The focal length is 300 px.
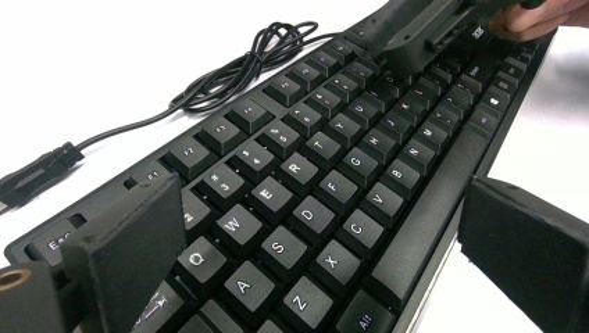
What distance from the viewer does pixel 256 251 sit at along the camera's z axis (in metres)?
0.117

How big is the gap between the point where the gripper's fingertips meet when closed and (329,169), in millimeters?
35

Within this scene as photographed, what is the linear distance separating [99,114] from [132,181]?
0.236 feet

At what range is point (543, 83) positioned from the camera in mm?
241

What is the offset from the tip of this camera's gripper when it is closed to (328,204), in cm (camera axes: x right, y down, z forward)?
(0.5, 0.9, 2.1)

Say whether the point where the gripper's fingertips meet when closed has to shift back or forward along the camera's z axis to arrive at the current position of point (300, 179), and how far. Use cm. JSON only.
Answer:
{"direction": "forward", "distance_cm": 2.1}

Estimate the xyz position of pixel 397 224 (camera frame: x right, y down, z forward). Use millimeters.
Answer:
(47, 26, 136)

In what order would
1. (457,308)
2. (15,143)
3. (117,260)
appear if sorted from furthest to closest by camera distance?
(15,143)
(457,308)
(117,260)

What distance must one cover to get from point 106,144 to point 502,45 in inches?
11.48

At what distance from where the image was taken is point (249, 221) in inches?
4.72

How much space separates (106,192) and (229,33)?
0.163 metres

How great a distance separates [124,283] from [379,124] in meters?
0.139

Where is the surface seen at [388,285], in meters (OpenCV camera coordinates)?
(0.035, 0.045, 0.114)

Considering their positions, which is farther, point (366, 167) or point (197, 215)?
point (366, 167)

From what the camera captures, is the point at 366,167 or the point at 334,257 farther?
the point at 366,167

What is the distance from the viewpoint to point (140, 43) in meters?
0.213

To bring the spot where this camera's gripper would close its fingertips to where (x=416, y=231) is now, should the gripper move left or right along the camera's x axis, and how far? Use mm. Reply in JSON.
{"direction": "right", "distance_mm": 43}

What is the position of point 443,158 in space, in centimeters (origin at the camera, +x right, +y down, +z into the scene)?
(7.9, -0.4, 15.9)

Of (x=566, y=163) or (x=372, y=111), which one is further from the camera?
(x=566, y=163)

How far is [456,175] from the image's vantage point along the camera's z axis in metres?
0.151

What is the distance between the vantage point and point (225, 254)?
0.369ft

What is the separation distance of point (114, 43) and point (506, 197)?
0.796 feet

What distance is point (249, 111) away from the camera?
0.506 feet

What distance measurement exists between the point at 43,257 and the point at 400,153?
154 mm

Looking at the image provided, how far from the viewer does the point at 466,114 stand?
0.621ft

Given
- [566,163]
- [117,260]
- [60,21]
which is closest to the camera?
[117,260]

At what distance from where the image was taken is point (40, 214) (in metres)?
0.131
